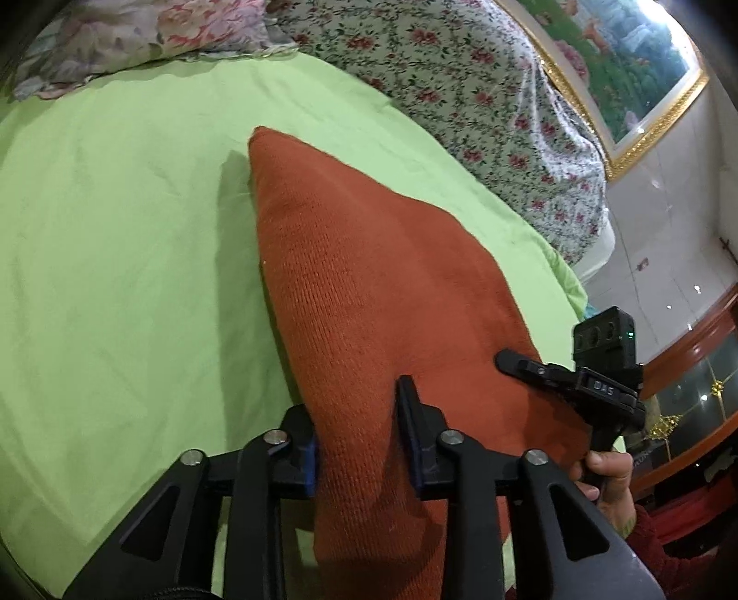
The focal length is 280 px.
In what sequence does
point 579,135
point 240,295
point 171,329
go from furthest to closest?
point 579,135, point 240,295, point 171,329

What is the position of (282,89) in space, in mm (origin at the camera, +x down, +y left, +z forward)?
(-305, 115, 300)

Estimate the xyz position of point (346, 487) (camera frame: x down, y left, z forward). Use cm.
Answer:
(6.1, 0.6, 8.2)

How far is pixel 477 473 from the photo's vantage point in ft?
0.207

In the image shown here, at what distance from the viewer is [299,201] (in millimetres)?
140

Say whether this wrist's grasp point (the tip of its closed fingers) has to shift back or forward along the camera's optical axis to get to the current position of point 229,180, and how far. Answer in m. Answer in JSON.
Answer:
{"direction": "forward", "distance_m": 0.047}

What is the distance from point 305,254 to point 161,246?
0.084 meters

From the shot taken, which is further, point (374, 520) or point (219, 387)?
point (219, 387)

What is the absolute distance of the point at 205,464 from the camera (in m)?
0.064

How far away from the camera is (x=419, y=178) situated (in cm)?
44.7

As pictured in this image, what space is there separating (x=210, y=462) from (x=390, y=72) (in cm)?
62.0

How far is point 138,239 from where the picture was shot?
0.376 feet

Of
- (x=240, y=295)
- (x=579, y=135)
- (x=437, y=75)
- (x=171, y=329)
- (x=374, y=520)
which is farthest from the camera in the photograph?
(x=579, y=135)

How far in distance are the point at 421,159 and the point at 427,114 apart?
0.132 m

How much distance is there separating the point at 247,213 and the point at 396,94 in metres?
0.486

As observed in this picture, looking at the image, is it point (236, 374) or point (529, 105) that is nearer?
point (236, 374)

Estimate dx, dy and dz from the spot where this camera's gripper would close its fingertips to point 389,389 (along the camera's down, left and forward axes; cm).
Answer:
(-0.3, -1.0, -2.4)

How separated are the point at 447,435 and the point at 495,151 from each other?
26.59 inches

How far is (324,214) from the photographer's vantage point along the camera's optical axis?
139 millimetres

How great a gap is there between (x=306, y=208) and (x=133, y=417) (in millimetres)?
129

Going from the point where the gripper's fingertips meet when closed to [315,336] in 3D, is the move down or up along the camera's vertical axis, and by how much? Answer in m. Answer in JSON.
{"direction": "up", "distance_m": 0.024}

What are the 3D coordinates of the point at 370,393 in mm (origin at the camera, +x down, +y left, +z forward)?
(31, -2, 100)

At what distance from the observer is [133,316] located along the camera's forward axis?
0.098 m

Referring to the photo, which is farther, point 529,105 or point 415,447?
point 529,105

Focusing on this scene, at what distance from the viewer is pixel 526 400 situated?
0.185 meters

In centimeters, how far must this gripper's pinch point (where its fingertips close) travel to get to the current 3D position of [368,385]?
3.0

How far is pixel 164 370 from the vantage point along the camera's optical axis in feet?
0.324
